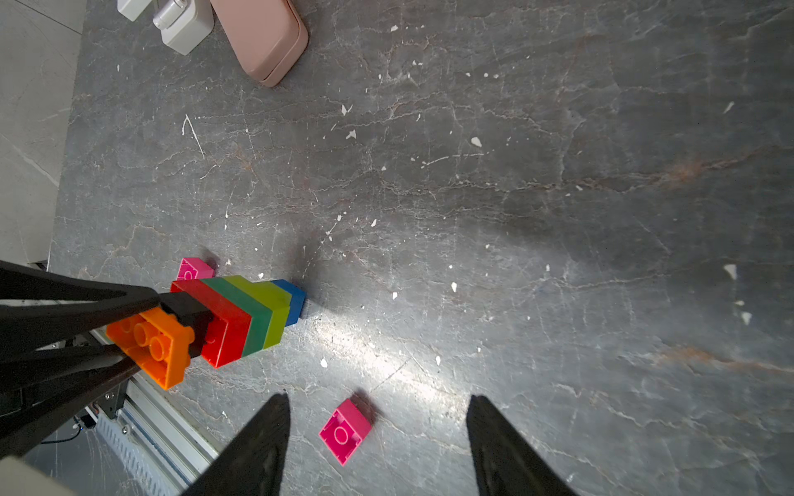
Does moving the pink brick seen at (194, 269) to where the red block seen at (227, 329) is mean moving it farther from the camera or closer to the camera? closer
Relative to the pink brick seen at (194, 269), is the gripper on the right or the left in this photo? right
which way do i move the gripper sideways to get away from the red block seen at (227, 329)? right
